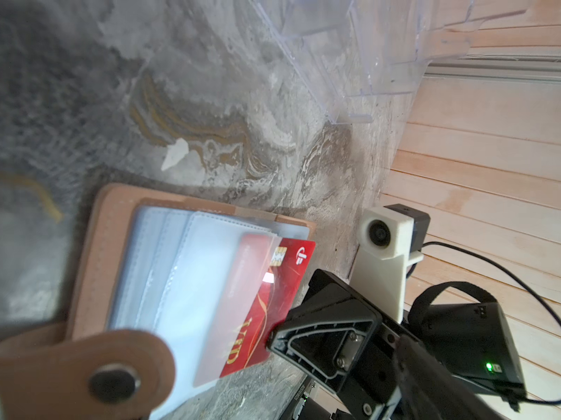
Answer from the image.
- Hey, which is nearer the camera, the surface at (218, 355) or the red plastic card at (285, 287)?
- the surface at (218, 355)
